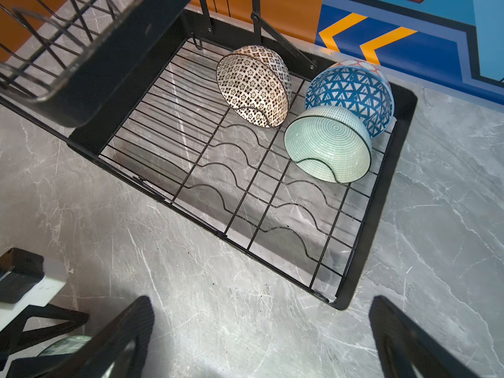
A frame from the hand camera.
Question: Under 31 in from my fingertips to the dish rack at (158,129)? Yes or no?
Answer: Yes.

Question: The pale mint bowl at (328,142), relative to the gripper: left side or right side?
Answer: Right.

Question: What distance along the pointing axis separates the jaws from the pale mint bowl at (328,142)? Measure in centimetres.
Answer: Approximately 23 cm.

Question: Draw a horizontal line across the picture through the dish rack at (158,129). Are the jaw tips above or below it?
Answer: Below.

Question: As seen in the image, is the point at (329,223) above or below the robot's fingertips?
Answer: Above.

